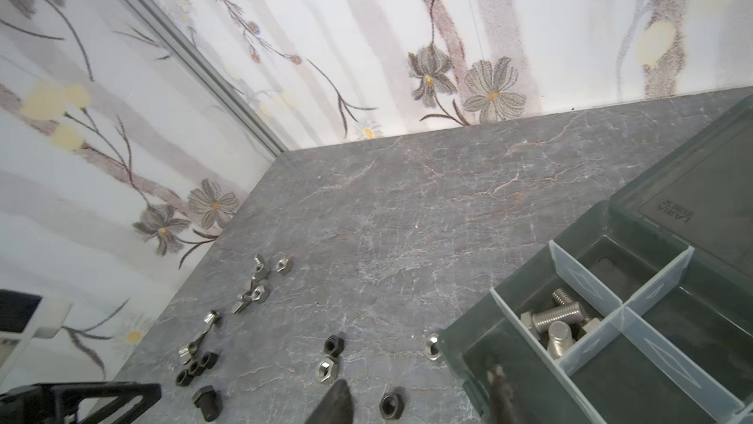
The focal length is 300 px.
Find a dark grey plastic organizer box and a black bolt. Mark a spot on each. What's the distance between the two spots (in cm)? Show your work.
Dark grey plastic organizer box: pixel (682, 405), depth: about 20.6 cm
Black bolt: pixel (206, 399), depth: about 39.1 cm
Gap across the image: about 47.0 cm
Depth gap = 39.1 - 20.6 = 18.5 cm
Total distance = sqrt(gap across the image^2 + depth gap^2) = sqrt(47.0^2 + 18.5^2) = 50.5 cm
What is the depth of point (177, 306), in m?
0.59
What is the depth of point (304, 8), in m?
0.49
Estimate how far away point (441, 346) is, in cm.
26.3
